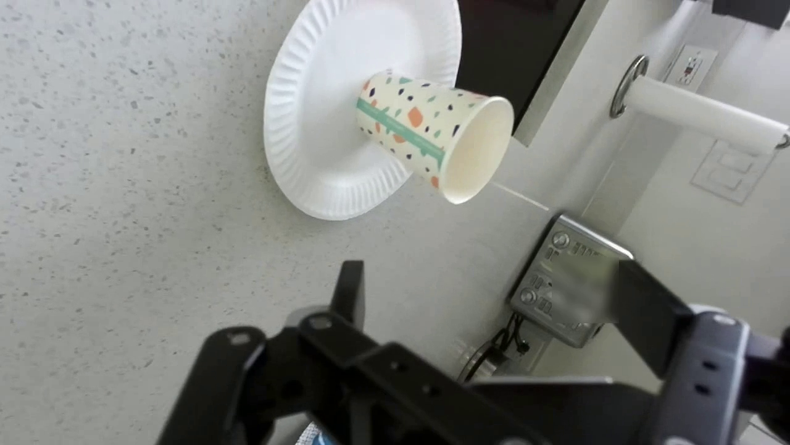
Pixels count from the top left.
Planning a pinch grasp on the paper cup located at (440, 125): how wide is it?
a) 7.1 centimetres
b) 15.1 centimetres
a
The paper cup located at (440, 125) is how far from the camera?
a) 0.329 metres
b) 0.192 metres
a
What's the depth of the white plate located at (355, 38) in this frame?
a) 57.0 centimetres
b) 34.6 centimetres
b
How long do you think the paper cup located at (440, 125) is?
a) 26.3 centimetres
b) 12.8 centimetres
b
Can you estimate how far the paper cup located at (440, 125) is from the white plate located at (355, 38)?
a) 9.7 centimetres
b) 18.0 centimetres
a
